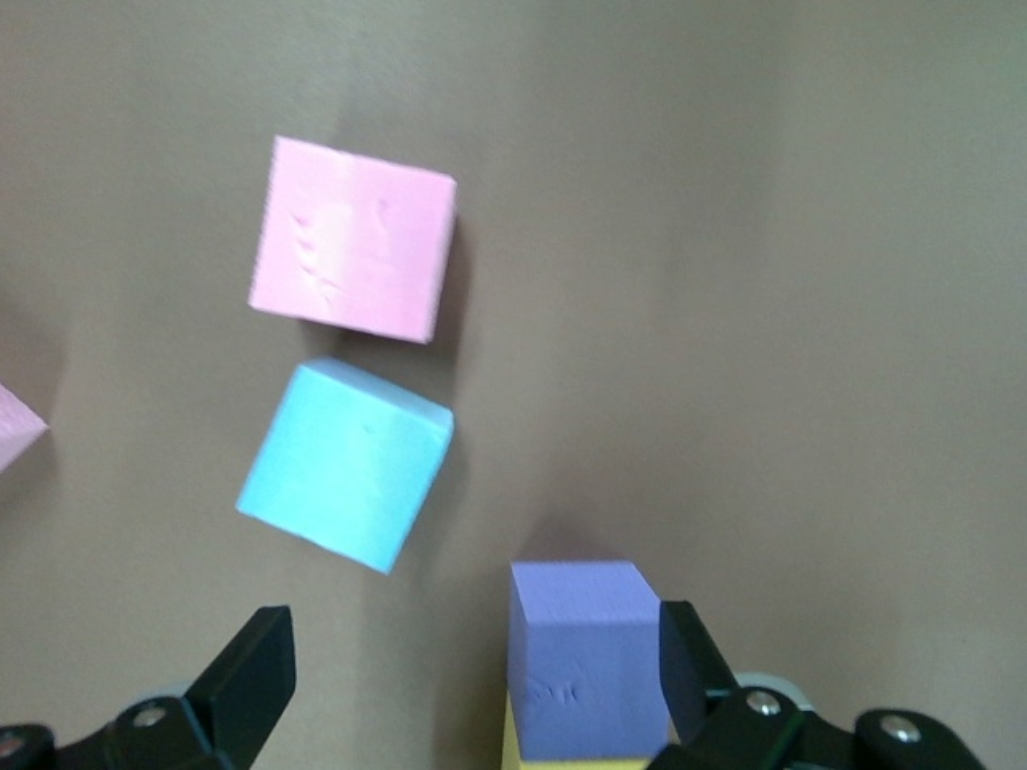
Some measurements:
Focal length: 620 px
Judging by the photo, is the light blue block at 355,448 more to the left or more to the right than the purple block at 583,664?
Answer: left
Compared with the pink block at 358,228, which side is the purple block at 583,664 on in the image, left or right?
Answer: right
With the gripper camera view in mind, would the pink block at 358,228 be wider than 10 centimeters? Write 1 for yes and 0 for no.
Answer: 0
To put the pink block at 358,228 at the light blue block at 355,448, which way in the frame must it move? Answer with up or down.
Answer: down
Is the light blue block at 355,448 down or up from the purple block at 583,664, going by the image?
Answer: up
